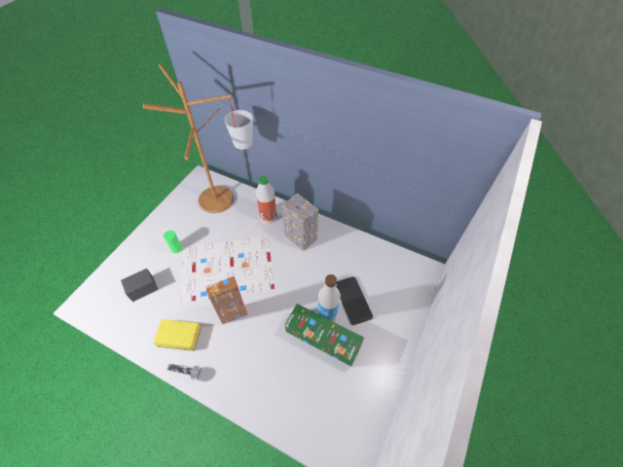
**The box at <300, 221> is how far from the camera?**
1.141 m.

**whether the bottle at <329, 299> is farther from the viewer than the phone at <353, 301>**
No.

**Find out if the sponge at <177, 335> is farther than 1.5 m from the camera**
No.

**i need the depth for the spot at pixel <130, 287>**
1.121 m.

**Report the depth value at the spot at pixel <433, 205>.**
1.129 m.

